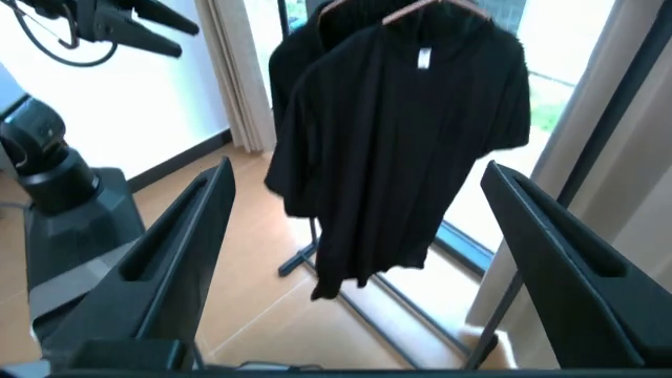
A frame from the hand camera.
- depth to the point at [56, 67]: 1.42 meters
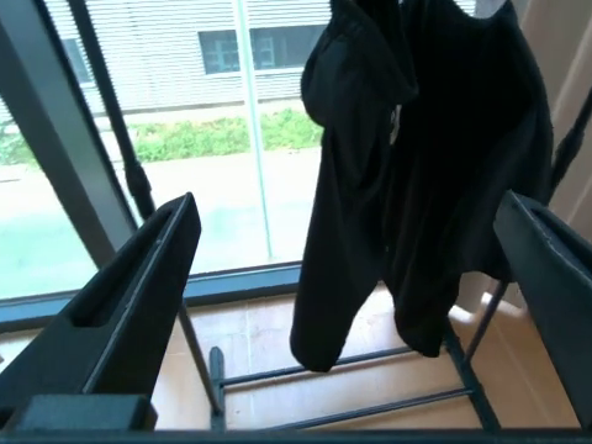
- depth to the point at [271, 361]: 1.35 meters
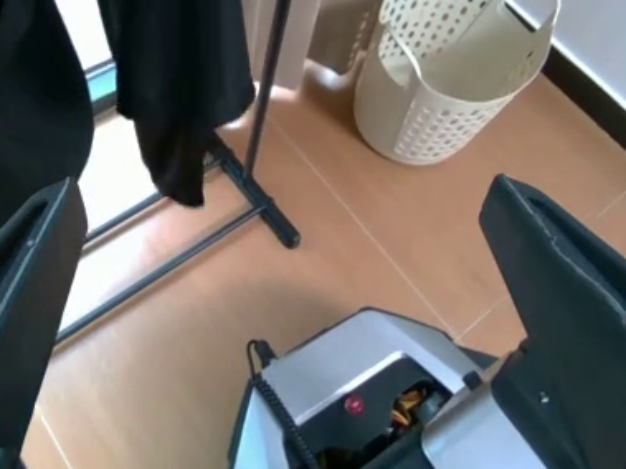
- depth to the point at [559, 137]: 1.67 meters
